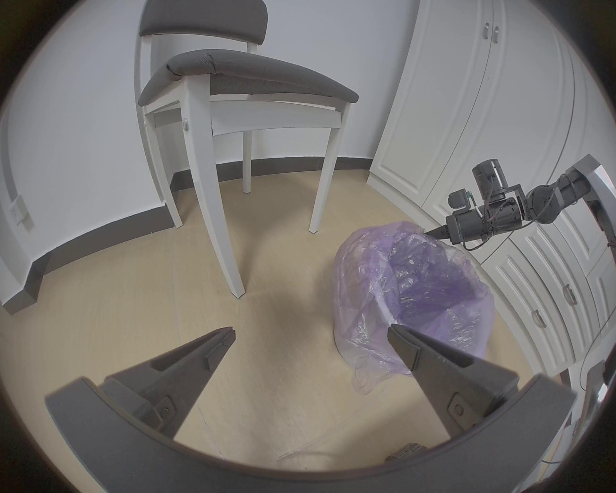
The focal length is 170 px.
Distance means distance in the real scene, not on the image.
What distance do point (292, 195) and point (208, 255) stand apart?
0.46m

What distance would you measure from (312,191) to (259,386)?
0.79 m

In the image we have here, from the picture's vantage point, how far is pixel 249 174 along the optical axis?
0.65 metres

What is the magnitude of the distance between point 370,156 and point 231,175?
3.287 feet

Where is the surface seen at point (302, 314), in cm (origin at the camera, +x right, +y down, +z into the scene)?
(-1.2, 16.3, 38.7)

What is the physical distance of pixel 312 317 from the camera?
15.21 inches

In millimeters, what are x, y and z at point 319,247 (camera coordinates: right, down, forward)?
(38, 1, 549)

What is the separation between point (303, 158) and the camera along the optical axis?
2.929 ft

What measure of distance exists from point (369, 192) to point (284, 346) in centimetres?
90.5

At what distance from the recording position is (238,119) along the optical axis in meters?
0.16

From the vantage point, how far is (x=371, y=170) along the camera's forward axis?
0.93 metres

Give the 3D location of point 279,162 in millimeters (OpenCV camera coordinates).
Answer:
(-153, -463, 839)

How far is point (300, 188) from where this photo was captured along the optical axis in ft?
2.64

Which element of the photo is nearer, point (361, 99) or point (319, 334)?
point (319, 334)

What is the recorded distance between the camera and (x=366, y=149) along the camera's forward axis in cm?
106.6

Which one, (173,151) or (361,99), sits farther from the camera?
(361,99)

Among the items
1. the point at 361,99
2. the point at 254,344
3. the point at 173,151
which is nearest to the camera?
the point at 254,344

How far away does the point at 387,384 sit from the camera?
0.957 feet

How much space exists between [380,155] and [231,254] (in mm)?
954

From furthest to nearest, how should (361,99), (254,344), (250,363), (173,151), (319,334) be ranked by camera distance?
(361,99) → (173,151) → (319,334) → (254,344) → (250,363)

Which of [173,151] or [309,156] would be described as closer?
[173,151]

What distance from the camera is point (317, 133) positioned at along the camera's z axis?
81.8 centimetres

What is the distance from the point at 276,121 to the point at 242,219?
0.43 meters
